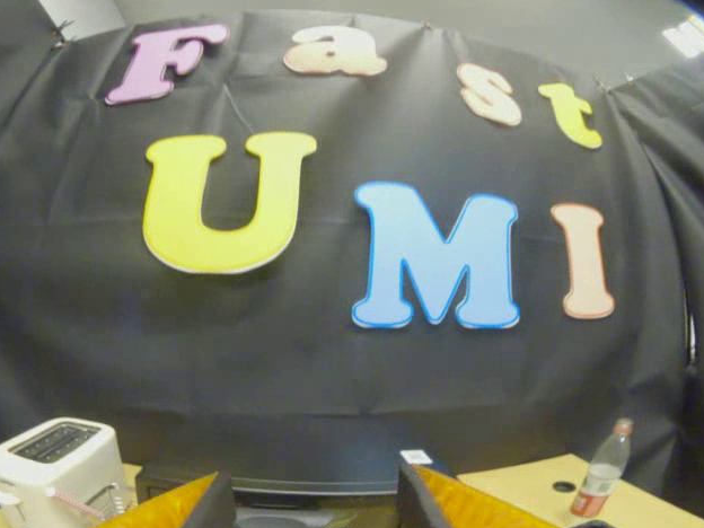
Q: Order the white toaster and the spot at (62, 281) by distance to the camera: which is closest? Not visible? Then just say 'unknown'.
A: The white toaster
